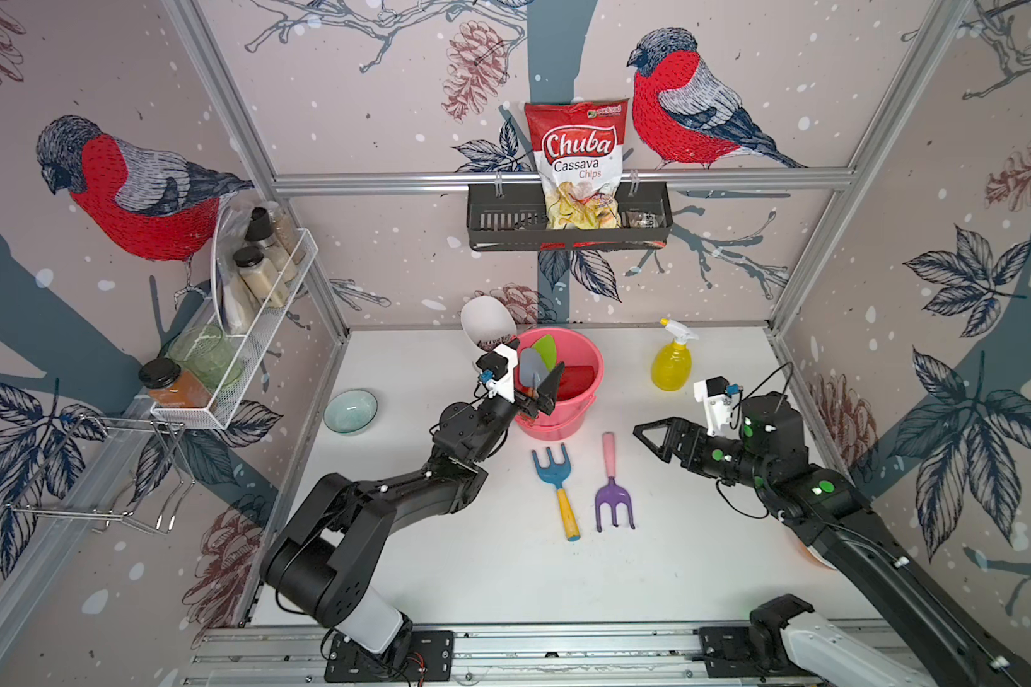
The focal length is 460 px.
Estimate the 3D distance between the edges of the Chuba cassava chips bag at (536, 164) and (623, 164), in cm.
16.1
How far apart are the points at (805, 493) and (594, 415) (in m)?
0.560
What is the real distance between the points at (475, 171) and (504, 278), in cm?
29.3
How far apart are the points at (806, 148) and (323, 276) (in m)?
1.118
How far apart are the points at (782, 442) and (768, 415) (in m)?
0.035
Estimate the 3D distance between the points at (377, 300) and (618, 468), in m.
0.757
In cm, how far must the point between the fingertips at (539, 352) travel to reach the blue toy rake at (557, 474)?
29.4
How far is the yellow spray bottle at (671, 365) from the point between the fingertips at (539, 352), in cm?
46.5
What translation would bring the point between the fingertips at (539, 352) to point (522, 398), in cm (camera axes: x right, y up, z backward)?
-2.7, -7.4, 6.1
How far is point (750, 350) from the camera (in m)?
1.204
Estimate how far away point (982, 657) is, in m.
0.405
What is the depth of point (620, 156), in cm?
84.3
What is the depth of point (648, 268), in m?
1.175
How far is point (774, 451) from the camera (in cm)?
56.1
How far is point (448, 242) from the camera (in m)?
1.104
